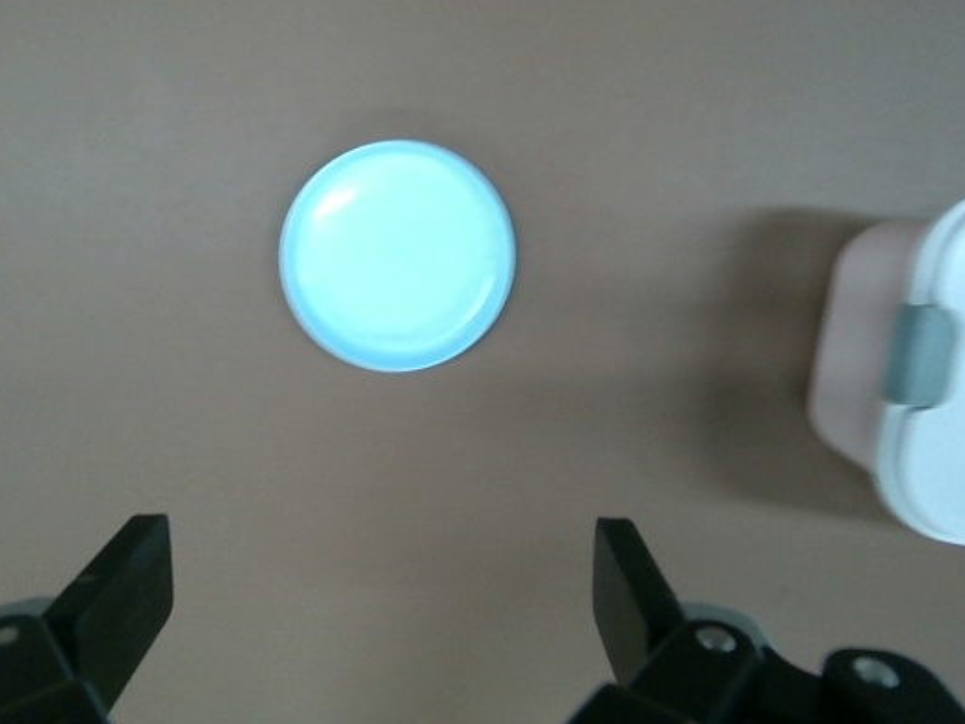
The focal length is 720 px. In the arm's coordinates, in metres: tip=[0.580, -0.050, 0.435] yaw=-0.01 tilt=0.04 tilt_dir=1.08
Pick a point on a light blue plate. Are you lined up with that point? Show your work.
Light blue plate: pixel (398, 255)
Going straight down, the gripper lands at: (405, 335)
Gap right in the image ~ -0.005 m
Gap up in the image ~ 0.067 m
Image right, in the arm's axes = (cos(yaw), sin(yaw)) = (cos(-0.01), sin(-0.01)) = (1.000, -0.010)
Image up, in the arm's axes = (-sin(yaw), cos(yaw)) = (0.010, 1.000)
Move = gap right * image right + gap up * image up = -0.005 * (1.000, -0.010) + 0.067 * (0.010, 1.000) = (-0.004, 0.067) m
New position = tip + move = (0.580, -0.050) + (-0.004, 0.067) = (0.576, 0.017) m
Distance to move = sqrt((-0.004)**2 + 0.067**2) = 0.067 m
Lined up (within 0.02 m)? 0.067 >= 0.02, so no
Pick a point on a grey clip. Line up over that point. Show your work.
Grey clip: pixel (926, 357)
Going straight down, the gripper lands at: (405, 335)
Gap right in the image ~ 0.332 m
Gap up in the image ~ -0.002 m
Image right, in the arm's axes = (cos(yaw), sin(yaw)) = (cos(-0.01), sin(-0.01)) = (1.000, -0.010)
Image up, in the arm's axes = (-sin(yaw), cos(yaw)) = (0.010, 1.000)
Move = gap right * image right + gap up * image up = 0.332 * (1.000, -0.010) + (-0.002) * (0.010, 1.000) = (0.332, -0.005) m
New position = tip + move = (0.580, -0.050) + (0.332, -0.005) = (0.912, -0.055) m
Distance to move = sqrt(0.332**2 + (-0.005)**2) = 0.332 m
Lined up before the move (within 0.02 m)? 0.332 >= 0.02, so no
